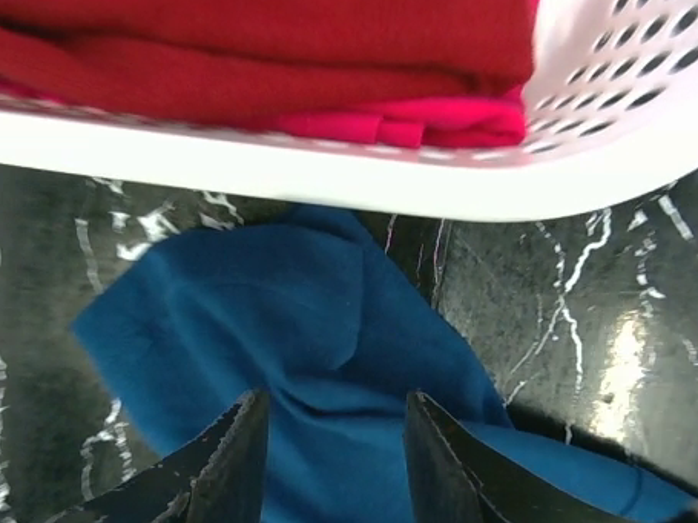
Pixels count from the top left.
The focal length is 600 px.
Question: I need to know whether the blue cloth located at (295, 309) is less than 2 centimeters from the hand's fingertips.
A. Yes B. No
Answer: B

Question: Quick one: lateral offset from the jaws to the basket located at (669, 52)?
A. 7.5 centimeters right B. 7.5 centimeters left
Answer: A

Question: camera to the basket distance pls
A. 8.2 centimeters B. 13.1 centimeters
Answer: B

